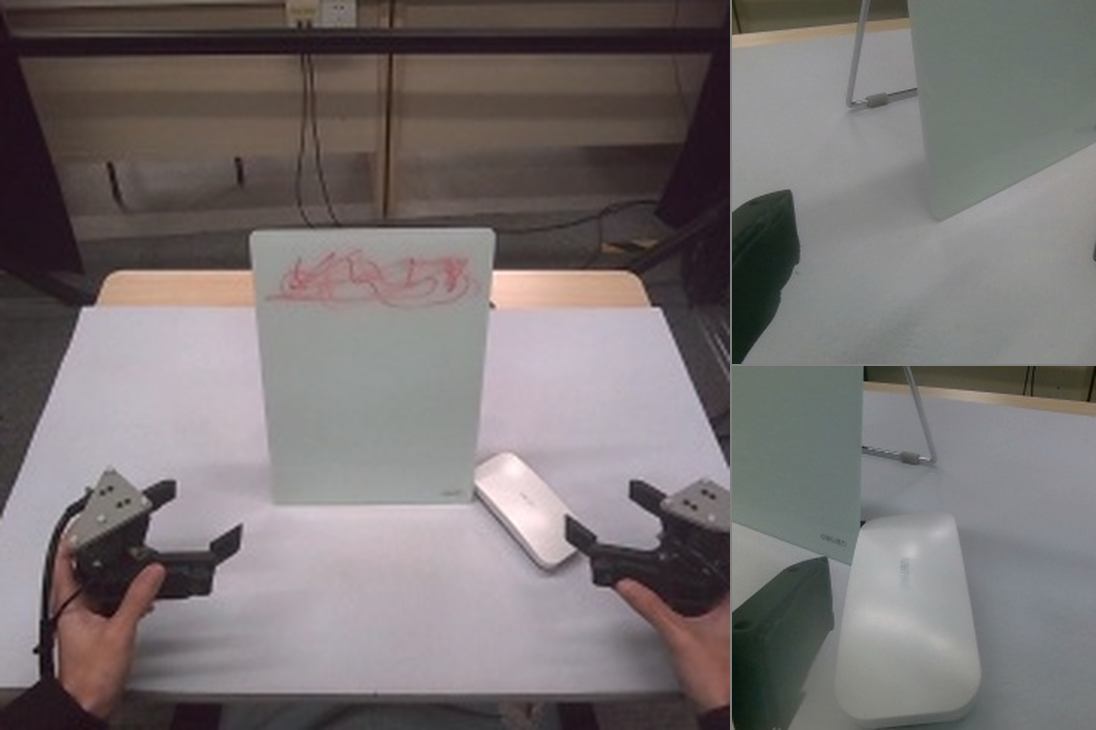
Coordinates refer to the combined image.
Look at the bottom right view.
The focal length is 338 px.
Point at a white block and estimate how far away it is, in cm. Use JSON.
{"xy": [910, 622], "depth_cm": 15.6}
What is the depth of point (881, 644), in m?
0.15
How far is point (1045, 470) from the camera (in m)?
0.30
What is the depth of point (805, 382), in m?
0.19
